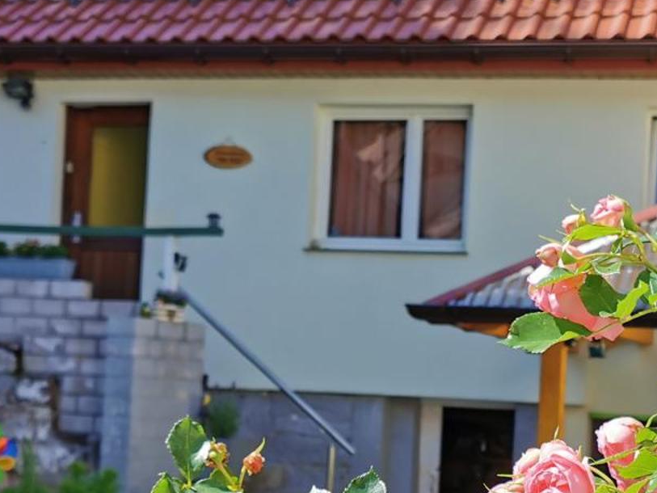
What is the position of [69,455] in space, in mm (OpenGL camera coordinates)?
(-1959, -1590, -9868)

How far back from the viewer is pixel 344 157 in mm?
11467

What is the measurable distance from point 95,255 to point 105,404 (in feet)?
8.58

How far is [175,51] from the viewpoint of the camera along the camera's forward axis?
38.1 ft

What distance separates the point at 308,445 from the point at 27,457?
12.6ft

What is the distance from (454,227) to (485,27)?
167cm

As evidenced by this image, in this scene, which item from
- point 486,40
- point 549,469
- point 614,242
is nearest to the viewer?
point 549,469

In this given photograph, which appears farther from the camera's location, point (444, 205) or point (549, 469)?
point (444, 205)

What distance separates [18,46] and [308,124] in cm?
269

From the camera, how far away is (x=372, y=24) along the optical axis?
1110 cm

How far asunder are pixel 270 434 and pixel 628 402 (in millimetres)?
3042

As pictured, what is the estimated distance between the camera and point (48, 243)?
11378mm

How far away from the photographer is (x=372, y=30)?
36.1 ft

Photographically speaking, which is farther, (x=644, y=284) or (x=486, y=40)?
(x=486, y=40)

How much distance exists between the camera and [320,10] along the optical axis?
1157 centimetres

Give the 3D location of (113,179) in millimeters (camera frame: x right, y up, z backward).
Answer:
(-2064, 627, -12845)

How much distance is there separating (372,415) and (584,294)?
9.38 meters

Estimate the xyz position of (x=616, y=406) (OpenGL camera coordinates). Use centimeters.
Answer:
(232, -129, -1015)

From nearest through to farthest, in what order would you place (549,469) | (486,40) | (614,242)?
1. (549,469)
2. (614,242)
3. (486,40)

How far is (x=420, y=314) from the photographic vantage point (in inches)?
296

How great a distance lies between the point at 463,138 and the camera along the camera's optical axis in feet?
36.5

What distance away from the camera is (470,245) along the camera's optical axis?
35.0 feet

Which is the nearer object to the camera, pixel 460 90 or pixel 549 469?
pixel 549 469
